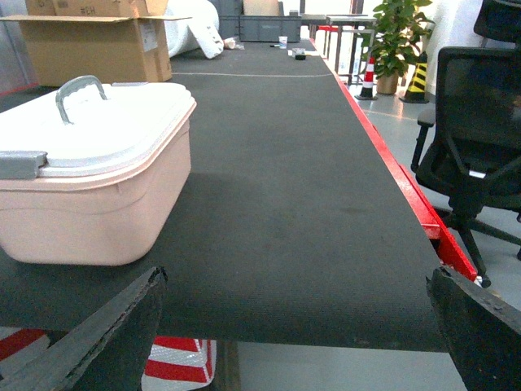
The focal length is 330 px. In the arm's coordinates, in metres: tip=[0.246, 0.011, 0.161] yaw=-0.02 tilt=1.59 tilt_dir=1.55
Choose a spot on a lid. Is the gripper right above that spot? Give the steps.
Lid: pixel (149, 109)
Going straight down, the gripper lands: below the image
Offset right in the image ≈ -0.175 m
Offset up in the image ≈ 0.385 m
Image right, in the arm's axes = (cos(yaw), sin(yaw)) = (cos(-0.02), sin(-0.02)) = (1.000, -0.020)
Image up, in the arm's axes = (-sin(yaw), cos(yaw)) = (0.020, 1.000)
Move = offset right × image right + offset up × image up = -0.175 × (1.000, -0.020) + 0.385 × (0.020, 1.000) = (-0.167, 0.389) m
Goal = tip + move = (0.246, 0.011) + (-0.167, 0.389) = (0.079, 0.400) m
Distance to move = √((-0.167)² + 0.389²) = 0.423 m
Lined up (within 0.02 m)? 0.423 ≥ 0.02, so no
